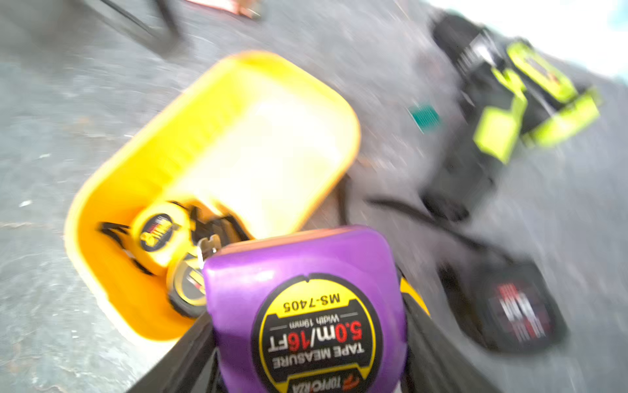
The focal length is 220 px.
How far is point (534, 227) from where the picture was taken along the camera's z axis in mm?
228

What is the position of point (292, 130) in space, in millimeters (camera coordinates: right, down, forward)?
(-21, -72, 279)

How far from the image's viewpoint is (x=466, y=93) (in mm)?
250

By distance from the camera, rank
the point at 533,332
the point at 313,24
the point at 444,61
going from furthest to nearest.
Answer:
the point at 313,24
the point at 444,61
the point at 533,332

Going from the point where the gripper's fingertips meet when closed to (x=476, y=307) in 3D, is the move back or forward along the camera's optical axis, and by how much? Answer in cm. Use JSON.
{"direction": "forward", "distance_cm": 7.7}

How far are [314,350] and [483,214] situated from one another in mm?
252

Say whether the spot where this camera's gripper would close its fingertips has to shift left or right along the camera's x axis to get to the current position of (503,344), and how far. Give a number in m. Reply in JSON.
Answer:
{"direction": "right", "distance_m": 0.142}

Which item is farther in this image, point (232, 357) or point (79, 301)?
point (79, 301)

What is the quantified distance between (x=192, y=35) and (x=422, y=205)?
0.408 meters

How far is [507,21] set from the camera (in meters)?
0.338

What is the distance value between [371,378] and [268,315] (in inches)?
1.39

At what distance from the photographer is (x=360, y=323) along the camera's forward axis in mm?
66

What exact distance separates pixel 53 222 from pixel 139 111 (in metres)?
0.158

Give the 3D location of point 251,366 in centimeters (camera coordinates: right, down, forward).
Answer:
(-1.7, 4.8, 6.4)

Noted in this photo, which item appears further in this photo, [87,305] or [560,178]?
[560,178]

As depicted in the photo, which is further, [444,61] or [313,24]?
[313,24]

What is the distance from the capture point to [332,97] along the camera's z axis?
0.217 m

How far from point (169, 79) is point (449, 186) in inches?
14.99

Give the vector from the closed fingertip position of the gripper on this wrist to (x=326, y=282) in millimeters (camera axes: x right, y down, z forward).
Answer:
(5, -25, -29)

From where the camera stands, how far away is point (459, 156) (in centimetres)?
21.0

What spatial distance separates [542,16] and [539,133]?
0.212m

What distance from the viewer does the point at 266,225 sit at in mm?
241

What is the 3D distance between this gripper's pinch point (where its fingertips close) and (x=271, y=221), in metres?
0.154

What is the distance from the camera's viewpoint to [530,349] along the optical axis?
0.520ft

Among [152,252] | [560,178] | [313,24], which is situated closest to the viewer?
[152,252]

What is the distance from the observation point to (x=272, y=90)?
0.283 m

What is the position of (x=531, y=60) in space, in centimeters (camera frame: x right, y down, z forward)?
(23.8, -13.1, 23.5)
